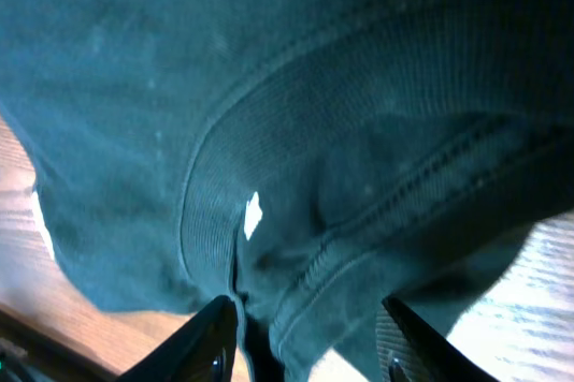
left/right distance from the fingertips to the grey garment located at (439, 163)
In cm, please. right by 3.5 cm
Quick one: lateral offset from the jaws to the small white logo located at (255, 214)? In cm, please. left by 1.6 cm
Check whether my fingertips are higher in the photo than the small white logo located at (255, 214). no
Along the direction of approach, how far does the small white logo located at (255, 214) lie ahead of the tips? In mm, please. 26 mm
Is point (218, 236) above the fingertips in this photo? yes
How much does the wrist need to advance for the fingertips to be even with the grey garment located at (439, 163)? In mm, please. 14 mm
